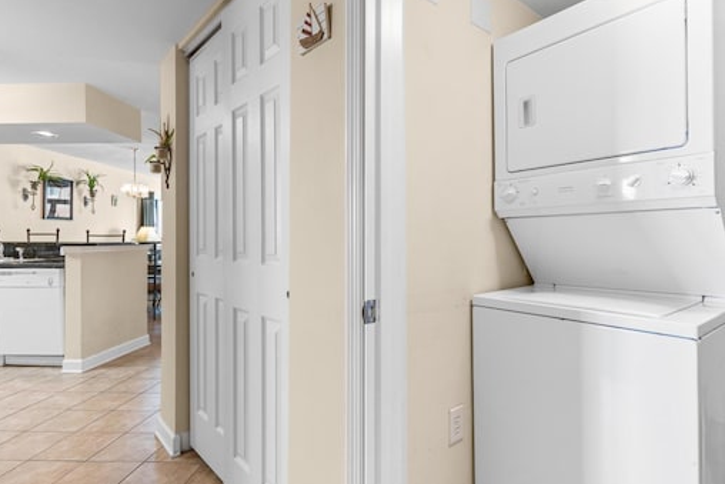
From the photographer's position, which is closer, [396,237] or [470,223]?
[396,237]

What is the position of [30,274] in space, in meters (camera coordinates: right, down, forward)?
(-2.84, 0.28, 4.12)

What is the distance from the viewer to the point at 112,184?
849 cm

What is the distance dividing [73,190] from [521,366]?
25.1 feet

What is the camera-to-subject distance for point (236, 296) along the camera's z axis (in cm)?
195

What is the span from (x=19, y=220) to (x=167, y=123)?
511 cm

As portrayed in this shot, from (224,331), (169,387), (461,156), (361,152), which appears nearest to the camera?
(361,152)

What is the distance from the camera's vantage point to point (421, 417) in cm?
148

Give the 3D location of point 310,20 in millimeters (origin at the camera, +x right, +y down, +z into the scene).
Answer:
(-147, -634, 1313)

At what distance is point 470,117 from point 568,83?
343 mm

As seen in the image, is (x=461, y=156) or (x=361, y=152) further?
(x=461, y=156)

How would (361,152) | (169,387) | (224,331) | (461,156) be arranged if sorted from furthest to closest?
(169,387), (224,331), (461,156), (361,152)

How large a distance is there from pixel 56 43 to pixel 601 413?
128 inches

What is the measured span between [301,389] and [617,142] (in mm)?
1226

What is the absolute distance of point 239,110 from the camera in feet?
6.28

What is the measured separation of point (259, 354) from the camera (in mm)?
1760

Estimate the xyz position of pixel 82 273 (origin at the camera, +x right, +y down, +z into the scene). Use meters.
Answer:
(-2.35, 0.26, 4.01)

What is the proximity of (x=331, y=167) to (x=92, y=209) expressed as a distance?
7.88 meters

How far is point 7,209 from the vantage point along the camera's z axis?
612cm

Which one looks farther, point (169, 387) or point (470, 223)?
point (169, 387)

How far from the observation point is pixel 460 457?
1.61m

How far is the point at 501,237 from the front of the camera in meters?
1.79

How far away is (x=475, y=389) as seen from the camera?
5.36 feet
